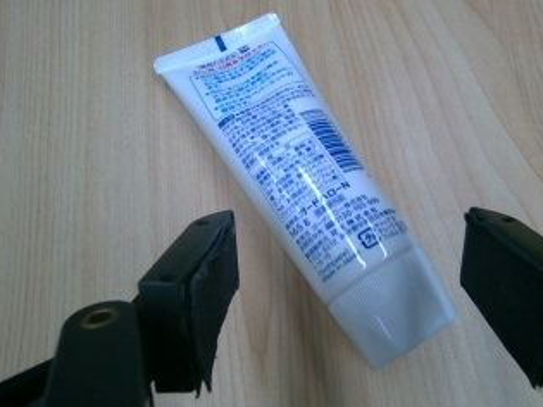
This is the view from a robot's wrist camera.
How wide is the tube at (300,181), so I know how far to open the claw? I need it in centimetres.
3.9
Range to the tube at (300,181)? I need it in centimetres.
12.8
